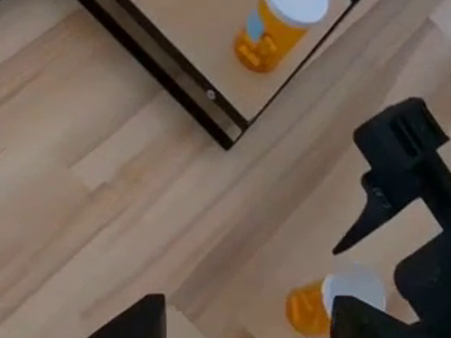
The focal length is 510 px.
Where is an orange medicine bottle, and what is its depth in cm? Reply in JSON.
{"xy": [293, 3], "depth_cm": 32.5}
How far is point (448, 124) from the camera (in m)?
0.503
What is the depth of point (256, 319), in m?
0.381
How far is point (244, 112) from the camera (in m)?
0.371
